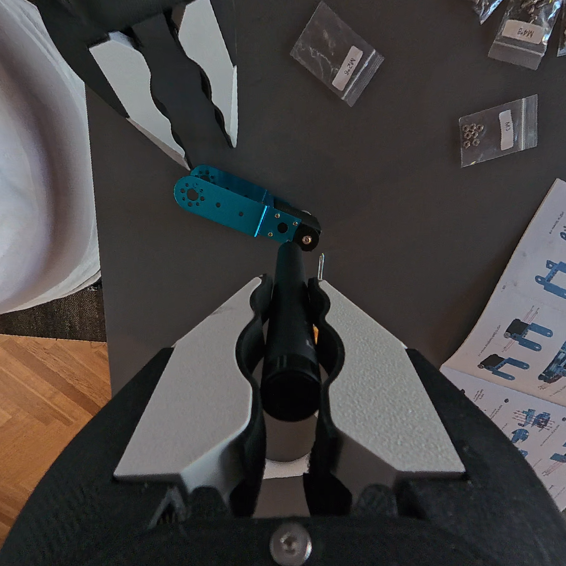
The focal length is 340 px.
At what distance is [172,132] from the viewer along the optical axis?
251mm

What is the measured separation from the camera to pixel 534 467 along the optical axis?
403 millimetres

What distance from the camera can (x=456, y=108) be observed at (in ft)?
0.94

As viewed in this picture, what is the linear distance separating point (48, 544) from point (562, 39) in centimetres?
41.1

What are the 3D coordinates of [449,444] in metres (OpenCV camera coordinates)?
(0.034, 0.034, 0.064)

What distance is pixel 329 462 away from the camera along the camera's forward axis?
0.243 feet

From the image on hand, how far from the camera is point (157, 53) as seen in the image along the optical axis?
27.4 centimetres

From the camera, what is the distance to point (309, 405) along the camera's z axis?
89mm

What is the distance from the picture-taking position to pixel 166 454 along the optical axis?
0.07m

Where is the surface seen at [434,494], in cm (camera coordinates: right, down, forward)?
(2.8, 3.8, 5.6)

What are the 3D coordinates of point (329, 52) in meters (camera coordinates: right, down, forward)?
(0.038, -0.175, 0.275)

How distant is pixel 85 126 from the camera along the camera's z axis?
0.33m

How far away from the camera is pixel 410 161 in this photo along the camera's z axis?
0.979 feet
